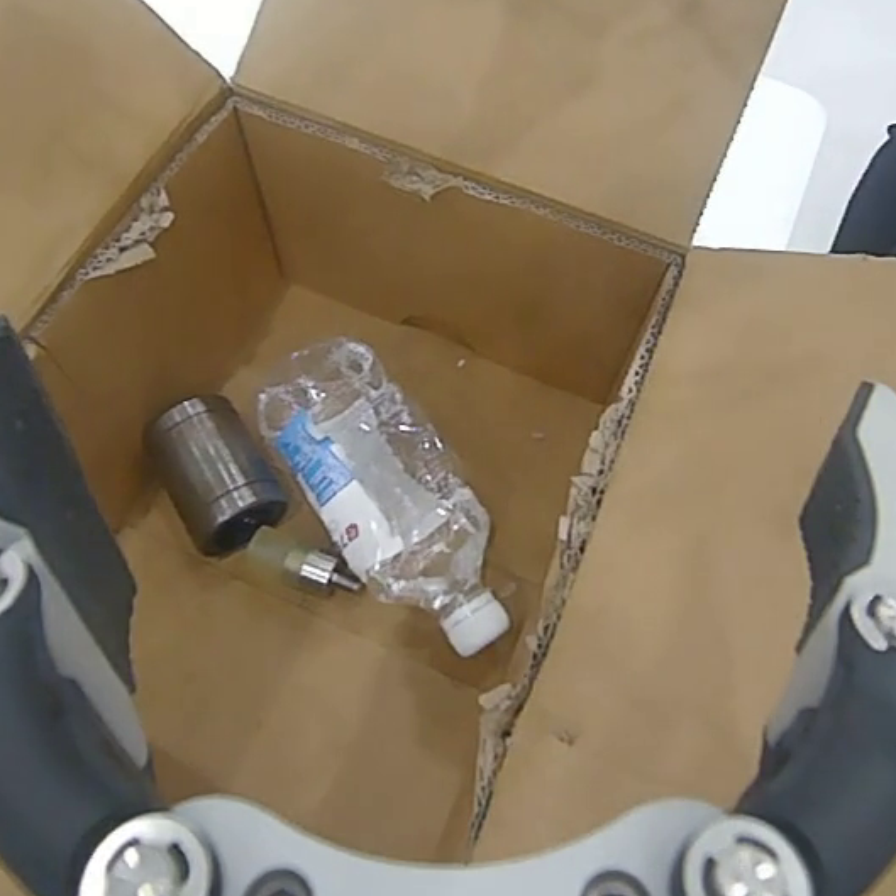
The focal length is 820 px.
<question>width check, the dark metal cylinder vs 4 cm: is it wider
(Y/N)</question>
<answer>Y</answer>
<question>What length does the dark metal cylinder have?</question>
<answer>around 7.9 cm</answer>
<question>Find the real distance, not the image one, between the cardboard box located at (464, 144) and the dark metal cylinder located at (209, 461).</question>
<answer>around 20.3 cm</answer>
